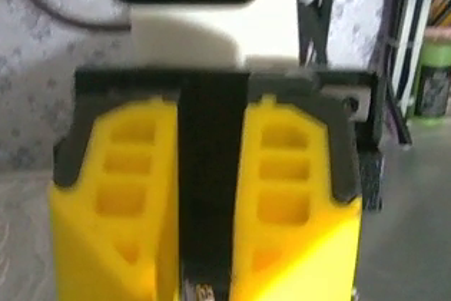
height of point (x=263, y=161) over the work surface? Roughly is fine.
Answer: 0.34 m
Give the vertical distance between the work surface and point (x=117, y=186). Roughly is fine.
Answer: 0.34 m
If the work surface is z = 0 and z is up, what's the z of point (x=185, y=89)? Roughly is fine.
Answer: 0.34 m
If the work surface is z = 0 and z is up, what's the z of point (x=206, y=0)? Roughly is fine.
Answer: 0.36 m
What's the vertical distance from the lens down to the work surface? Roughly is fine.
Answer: 0.42 m
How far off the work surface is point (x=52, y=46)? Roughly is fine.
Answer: 0.13 m
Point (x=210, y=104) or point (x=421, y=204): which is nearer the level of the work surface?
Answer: Point (x=421, y=204)
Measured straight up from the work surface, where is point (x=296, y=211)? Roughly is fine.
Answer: 0.34 m
